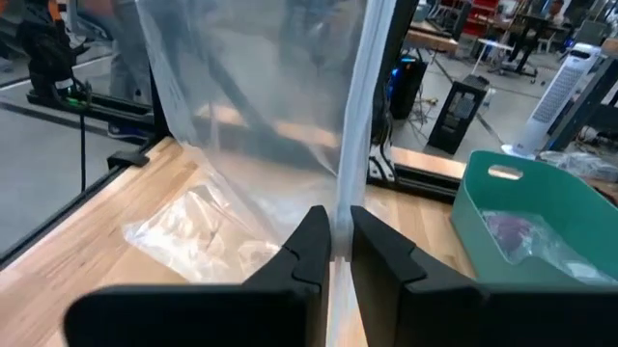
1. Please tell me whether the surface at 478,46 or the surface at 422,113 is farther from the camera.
the surface at 478,46
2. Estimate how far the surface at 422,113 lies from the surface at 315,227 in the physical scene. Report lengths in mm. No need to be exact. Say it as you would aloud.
three thousand three hundred eighty-nine millimetres
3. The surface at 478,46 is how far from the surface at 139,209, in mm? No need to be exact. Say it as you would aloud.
five thousand five hundred seventy-three millimetres
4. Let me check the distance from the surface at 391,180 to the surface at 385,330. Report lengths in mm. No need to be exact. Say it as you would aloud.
five hundred forty-three millimetres
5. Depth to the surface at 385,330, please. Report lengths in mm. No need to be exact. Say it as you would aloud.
seventy millimetres
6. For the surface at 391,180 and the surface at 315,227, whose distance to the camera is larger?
the surface at 391,180
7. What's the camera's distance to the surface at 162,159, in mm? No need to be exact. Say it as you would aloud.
five hundred forty-two millimetres
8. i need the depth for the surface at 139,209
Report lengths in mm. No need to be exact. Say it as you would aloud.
four hundred thirty-five millimetres
